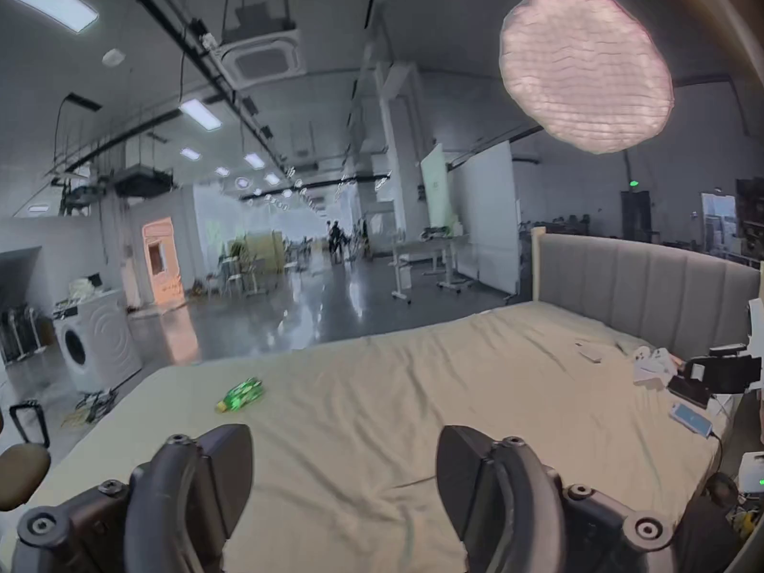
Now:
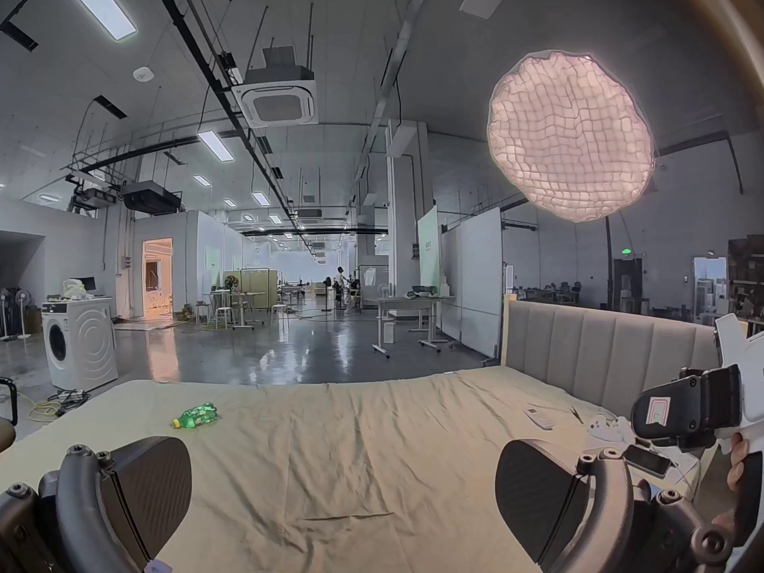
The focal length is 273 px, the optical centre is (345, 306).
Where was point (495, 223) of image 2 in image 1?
[505, 157]
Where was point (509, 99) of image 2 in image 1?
[522, 30]
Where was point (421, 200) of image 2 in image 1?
[421, 141]
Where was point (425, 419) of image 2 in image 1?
[479, 362]
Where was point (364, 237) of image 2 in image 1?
[364, 185]
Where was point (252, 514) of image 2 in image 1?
[335, 494]
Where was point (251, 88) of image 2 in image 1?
[230, 48]
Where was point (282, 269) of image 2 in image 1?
[285, 229]
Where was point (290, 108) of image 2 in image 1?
[274, 63]
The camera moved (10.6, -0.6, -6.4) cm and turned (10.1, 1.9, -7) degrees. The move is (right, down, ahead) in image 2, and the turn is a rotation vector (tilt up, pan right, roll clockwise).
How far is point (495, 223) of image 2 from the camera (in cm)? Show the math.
Match in image 1: (505, 157)
Lens distortion: too large to triangulate
Depth: about 271.1 cm
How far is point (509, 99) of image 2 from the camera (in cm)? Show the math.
Match in image 1: (522, 30)
Lens distortion: too large to triangulate
Depth: about 85.6 cm
